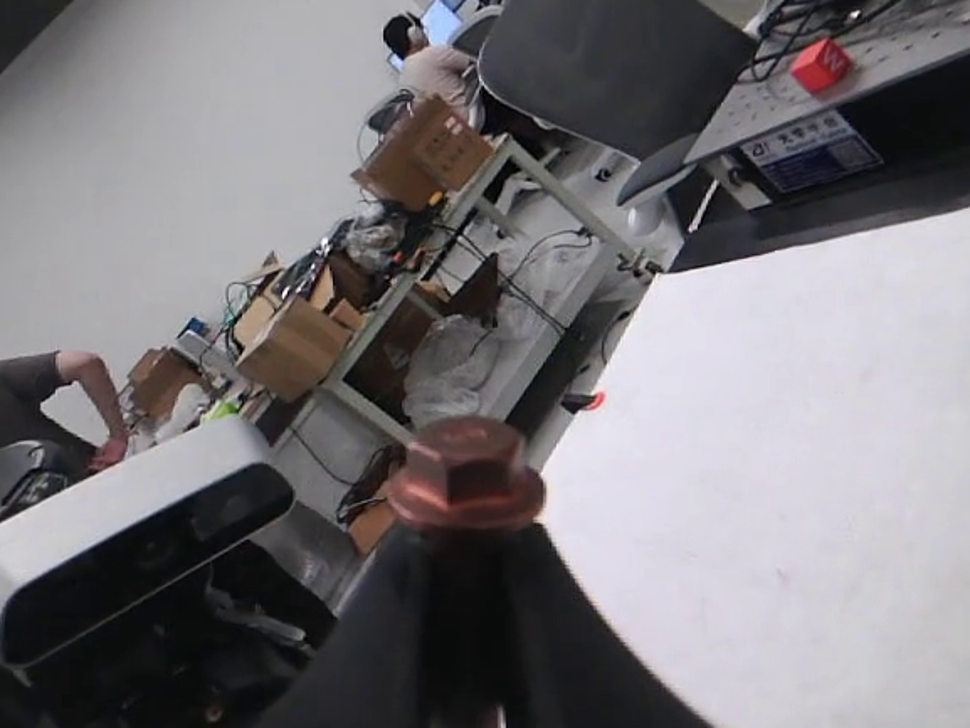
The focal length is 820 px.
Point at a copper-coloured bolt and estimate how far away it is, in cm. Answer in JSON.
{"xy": [464, 476], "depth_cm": 9.6}
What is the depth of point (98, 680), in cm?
22.2
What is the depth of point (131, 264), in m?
3.22
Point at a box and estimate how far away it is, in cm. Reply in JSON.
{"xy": [293, 353], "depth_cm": 212.5}
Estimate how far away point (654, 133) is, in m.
1.49
